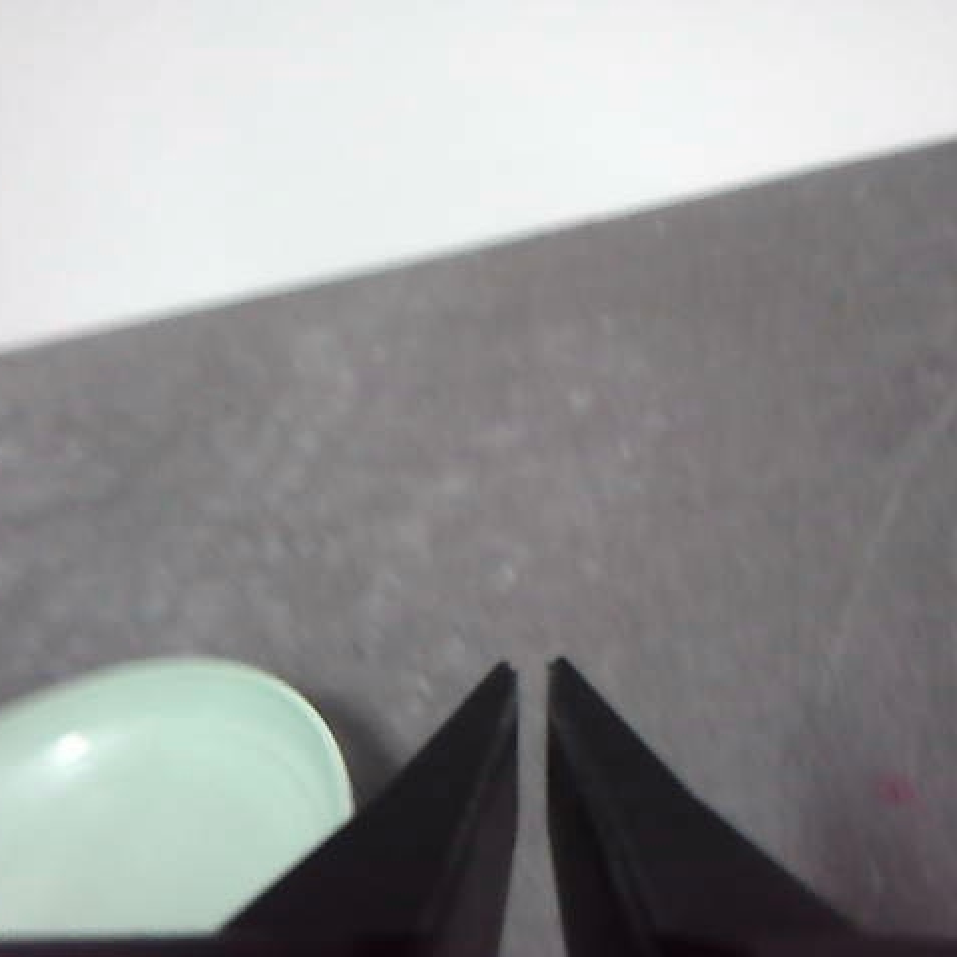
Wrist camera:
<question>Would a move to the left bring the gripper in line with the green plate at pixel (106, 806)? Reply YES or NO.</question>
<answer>YES</answer>
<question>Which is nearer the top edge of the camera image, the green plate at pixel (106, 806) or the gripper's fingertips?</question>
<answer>the gripper's fingertips</answer>
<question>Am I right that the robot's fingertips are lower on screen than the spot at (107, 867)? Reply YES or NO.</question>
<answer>NO</answer>
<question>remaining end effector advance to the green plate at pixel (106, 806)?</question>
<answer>148 mm</answer>
